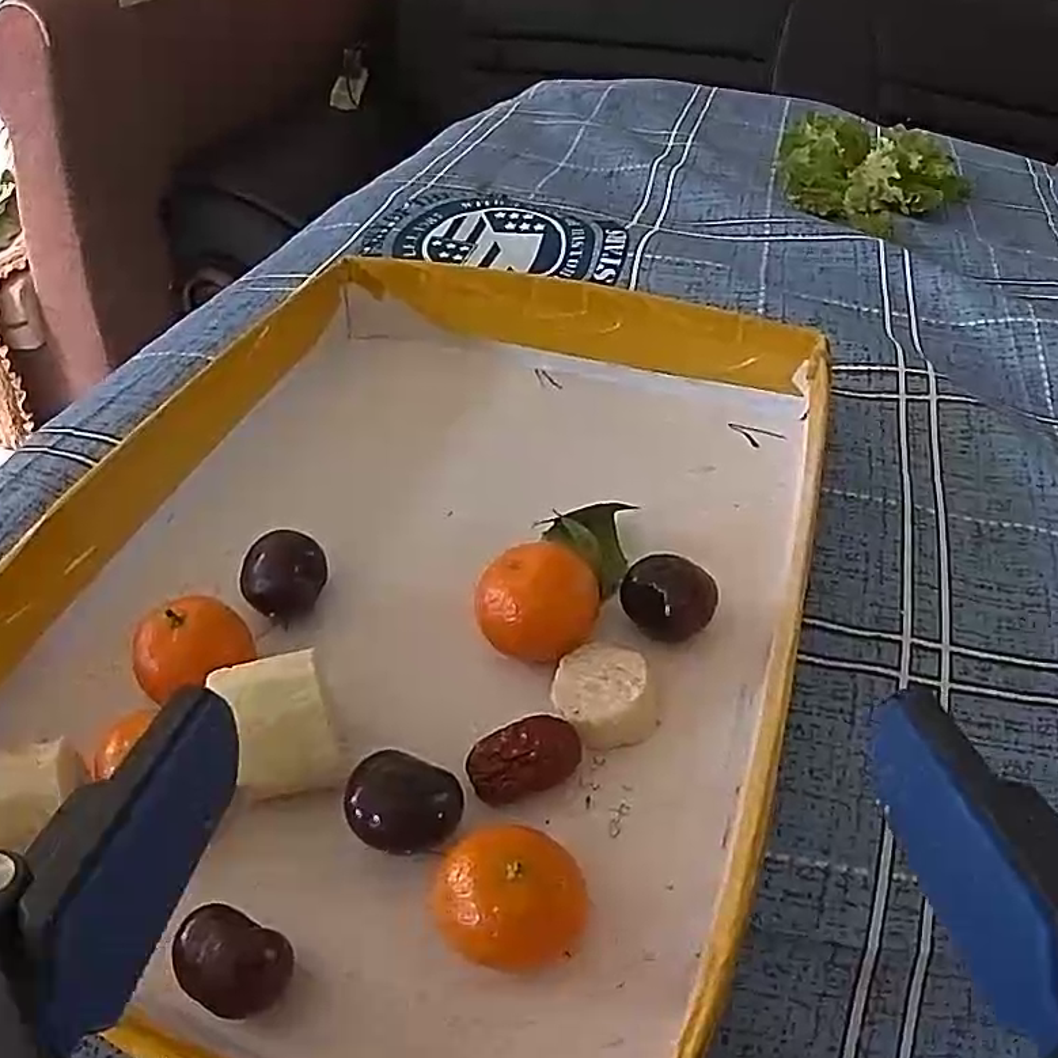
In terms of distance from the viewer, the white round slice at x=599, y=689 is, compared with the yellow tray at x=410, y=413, closer.
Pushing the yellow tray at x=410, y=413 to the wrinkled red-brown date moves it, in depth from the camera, closer
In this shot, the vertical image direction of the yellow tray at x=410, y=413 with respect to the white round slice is up.
